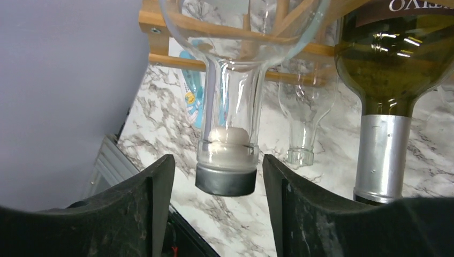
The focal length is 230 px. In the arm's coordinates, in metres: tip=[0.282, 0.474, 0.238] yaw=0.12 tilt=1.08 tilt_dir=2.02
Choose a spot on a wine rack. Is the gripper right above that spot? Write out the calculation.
Wine rack: pixel (317, 53)
Where the gripper would land: (304, 156)
Offset right in the picture ≈ 0.052 m
Offset up in the picture ≈ 0.083 m
Picture right, in the arm's axes = (cos(yaw), sin(yaw)) = (cos(0.12), sin(0.12)) = (0.993, 0.120)
Picture up, in the arm's axes = (-sin(yaw), cos(yaw)) = (-0.120, 0.993)
Move = offset right × picture right + offset up × picture up = 0.052 × (0.993, 0.120) + 0.083 × (-0.120, 0.993) = (0.042, 0.089) m
Goal = tip + move = (0.282, 0.474) + (0.042, 0.089) = (0.324, 0.563) m
Length of the move = √(0.042² + 0.089²) = 0.098 m
Lined up (within 0.02 m)? 0.098 ≥ 0.02, so no
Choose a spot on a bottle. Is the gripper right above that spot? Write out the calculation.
Bottle: pixel (394, 57)
Where the gripper would land: (304, 156)
Offset right in the picture ≈ 0.100 m
Offset up in the picture ≈ 0.061 m
Picture right, in the arm's axes = (cos(yaw), sin(yaw)) = (cos(0.12), sin(0.12)) = (0.993, 0.120)
Picture up, in the arm's axes = (-sin(yaw), cos(yaw)) = (-0.120, 0.993)
Move = offset right × picture right + offset up × picture up = 0.100 × (0.993, 0.120) + 0.061 × (-0.120, 0.993) = (0.092, 0.073) m
Goal = tip + move = (0.282, 0.474) + (0.092, 0.073) = (0.374, 0.547) m
Length of the move = √(0.092² + 0.073²) = 0.117 m
Lined up (within 0.02 m)? 0.117 ≥ 0.02, so no
